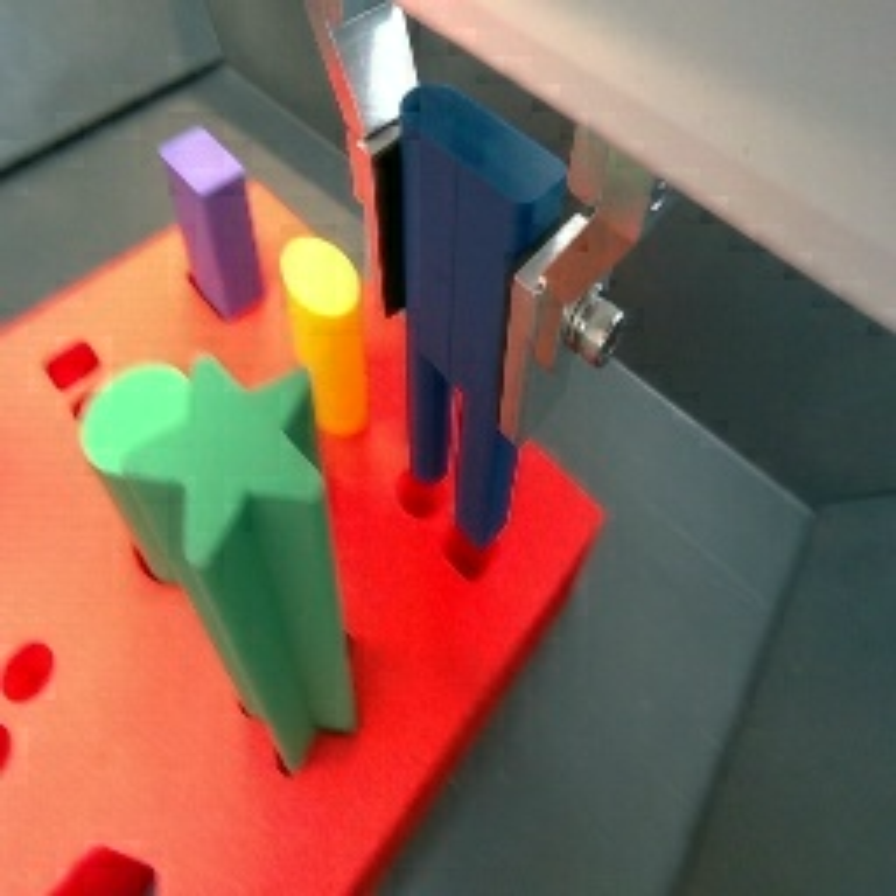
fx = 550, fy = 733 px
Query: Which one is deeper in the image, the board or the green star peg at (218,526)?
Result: I think the board.
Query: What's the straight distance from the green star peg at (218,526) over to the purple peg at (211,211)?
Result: It comes to 160mm.
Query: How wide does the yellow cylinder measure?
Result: About 24mm.
